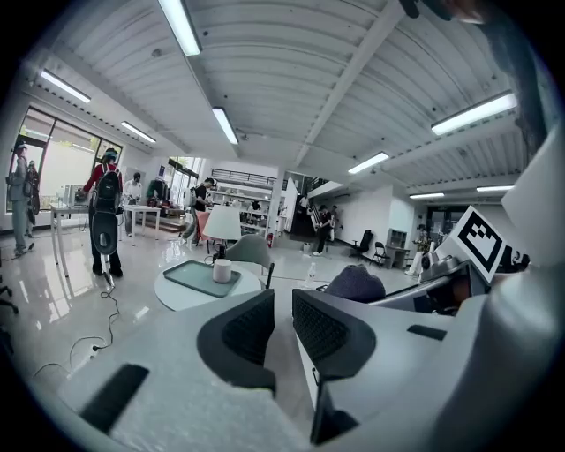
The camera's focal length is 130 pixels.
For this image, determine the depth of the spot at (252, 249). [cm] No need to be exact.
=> 125 cm.
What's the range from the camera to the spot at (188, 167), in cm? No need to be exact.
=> 434 cm.
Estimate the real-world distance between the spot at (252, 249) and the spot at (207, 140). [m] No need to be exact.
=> 3.60 m.
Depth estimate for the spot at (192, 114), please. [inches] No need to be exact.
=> 77 in.
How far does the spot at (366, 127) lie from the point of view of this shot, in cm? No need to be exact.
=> 183 cm.
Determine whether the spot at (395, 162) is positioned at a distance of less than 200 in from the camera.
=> Yes.
